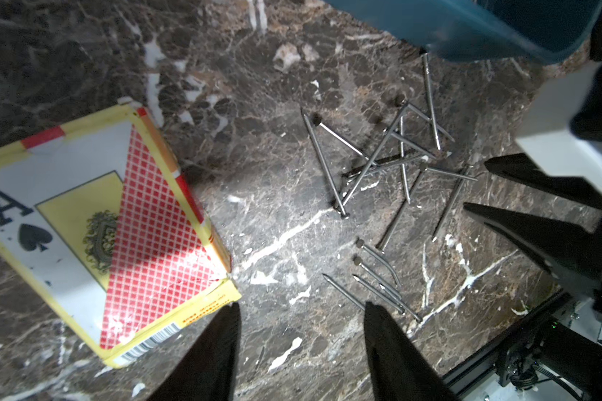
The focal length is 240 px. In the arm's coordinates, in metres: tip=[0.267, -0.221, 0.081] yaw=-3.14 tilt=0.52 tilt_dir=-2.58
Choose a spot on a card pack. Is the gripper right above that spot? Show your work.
Card pack: at (94, 230)
Where the gripper would land: (258, 243)
Error right in the image ≈ -0.074 m
Error up in the image ≈ 0.028 m
Image right, in the arm's axes = (cos(yaw), sin(yaw)) = (cos(-3.14), sin(-3.14)) = (-1.000, -0.002)
Image up, in the arm's axes = (-sin(yaw), cos(yaw)) = (0.002, -1.000)
Move = error right · image right + error up · image up = -0.074 · (-1.000, -0.002) + 0.028 · (0.002, -1.000) = (0.074, -0.028) m
Target = tip + move = (0.267, -0.221) + (0.074, -0.028) = (0.341, -0.249) m
Length of the move = √(0.074² + (-0.028)²) = 0.079 m
Lined up (within 0.02 m)? 0.079 ≥ 0.02, so no
